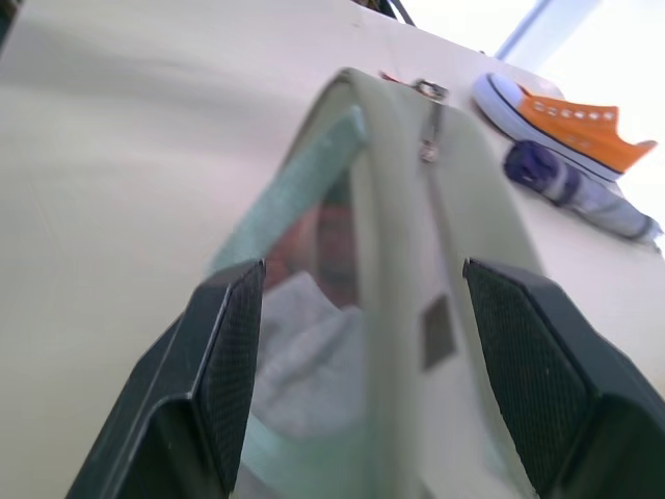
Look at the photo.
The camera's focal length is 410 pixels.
[request] Straight-line distance, the surface at (x=509, y=102) to the surface at (x=230, y=298)? (in cm)
[reply] Approximately 58.8 cm.
[request] In terms of depth, which comes first from the camera: the surface at (x=230, y=298) or the surface at (x=509, y=102)?
[reply] The surface at (x=230, y=298), by the look of it.
[request] Please tell me the depth of the surface at (x=540, y=322) as seen from the camera. (in cm)
[reply] It's 6.8 cm away.
